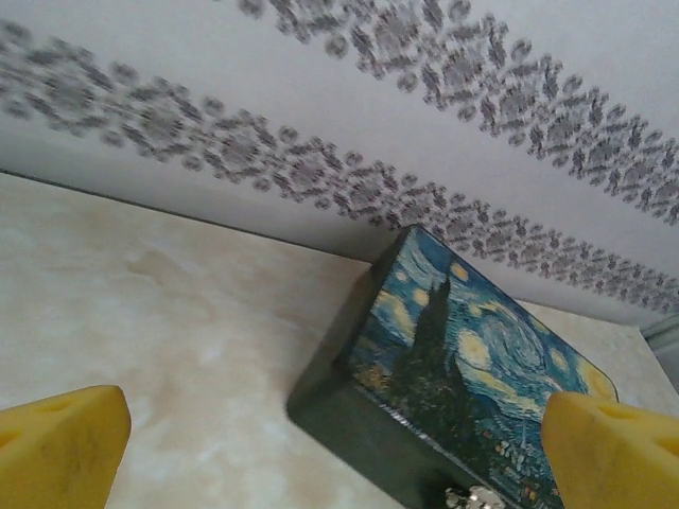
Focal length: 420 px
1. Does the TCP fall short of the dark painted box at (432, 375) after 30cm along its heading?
No.
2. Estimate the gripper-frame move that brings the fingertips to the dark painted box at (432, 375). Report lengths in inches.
Right: 2.5in, down: 4.6in, forward: 5.6in.
